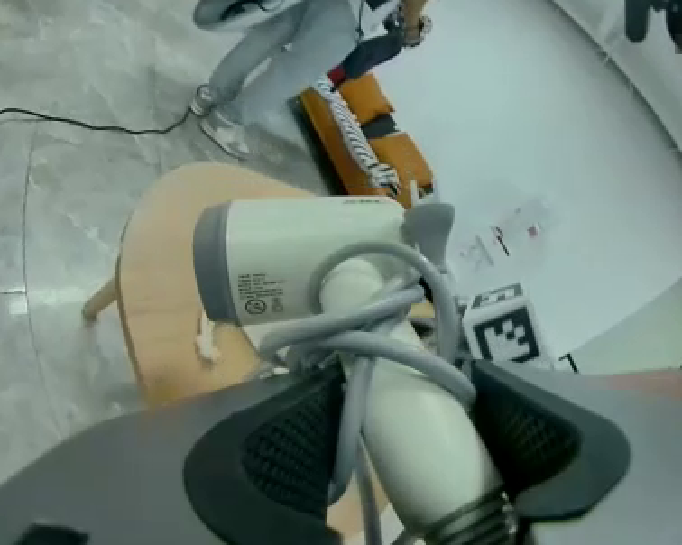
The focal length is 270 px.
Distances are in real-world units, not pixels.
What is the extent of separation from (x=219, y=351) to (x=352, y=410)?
194 mm

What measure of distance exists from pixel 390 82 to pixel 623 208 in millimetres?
2235

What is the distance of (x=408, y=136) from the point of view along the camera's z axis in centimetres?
194.6

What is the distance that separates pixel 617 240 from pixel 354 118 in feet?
7.494

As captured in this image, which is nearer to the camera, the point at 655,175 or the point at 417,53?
the point at 655,175

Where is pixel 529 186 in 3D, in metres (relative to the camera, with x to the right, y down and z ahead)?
(1.378, -0.624, 1.625)

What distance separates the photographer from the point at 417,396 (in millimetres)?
79

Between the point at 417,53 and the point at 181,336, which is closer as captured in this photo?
the point at 181,336

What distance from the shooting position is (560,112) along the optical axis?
56.16 inches

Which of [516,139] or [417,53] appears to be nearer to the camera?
[516,139]

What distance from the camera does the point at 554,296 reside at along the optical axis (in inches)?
63.75

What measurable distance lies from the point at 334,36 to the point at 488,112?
1.538m

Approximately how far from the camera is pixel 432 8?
1774 mm

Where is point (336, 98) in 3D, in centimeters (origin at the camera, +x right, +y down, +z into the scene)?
(-8.2, -126.9, 178.4)

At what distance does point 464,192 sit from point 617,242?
50.19 inches

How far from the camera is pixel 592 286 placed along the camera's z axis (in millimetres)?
1472

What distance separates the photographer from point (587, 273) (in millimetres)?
1483

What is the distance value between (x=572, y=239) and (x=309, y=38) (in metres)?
2.063

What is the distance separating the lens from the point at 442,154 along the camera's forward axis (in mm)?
1917

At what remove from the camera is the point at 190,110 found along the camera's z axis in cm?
100.2

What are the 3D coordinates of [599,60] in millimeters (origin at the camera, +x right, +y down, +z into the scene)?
(2040, -1742, 1165)
